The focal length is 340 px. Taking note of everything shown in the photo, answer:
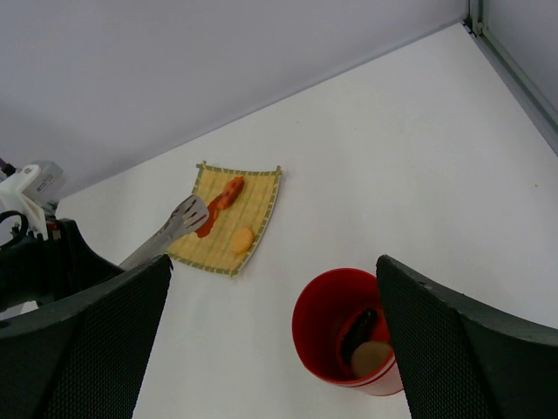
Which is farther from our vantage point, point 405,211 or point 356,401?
point 405,211

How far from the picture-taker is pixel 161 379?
54.9 centimetres

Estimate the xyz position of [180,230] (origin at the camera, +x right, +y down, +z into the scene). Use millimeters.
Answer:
(-141, 25, 487)

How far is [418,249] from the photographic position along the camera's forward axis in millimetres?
469

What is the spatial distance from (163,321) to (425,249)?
0.452m

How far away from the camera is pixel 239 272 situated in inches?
22.95

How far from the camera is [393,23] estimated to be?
663mm

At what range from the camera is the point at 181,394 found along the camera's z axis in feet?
1.706

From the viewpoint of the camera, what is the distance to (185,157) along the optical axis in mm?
818

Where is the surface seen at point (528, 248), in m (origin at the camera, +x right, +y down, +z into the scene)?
(0.304, 0.044, 0.410)

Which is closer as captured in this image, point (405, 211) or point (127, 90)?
point (405, 211)

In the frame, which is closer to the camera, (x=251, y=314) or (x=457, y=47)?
(x=251, y=314)

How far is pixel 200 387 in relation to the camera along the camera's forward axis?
0.512 meters

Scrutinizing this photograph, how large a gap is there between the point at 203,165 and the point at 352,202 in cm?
33.9

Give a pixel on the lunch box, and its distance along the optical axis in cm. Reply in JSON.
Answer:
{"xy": [316, 327], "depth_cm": 38.2}

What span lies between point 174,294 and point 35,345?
1.926 feet

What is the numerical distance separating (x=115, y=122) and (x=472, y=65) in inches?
29.65

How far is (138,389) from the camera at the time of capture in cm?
11.6
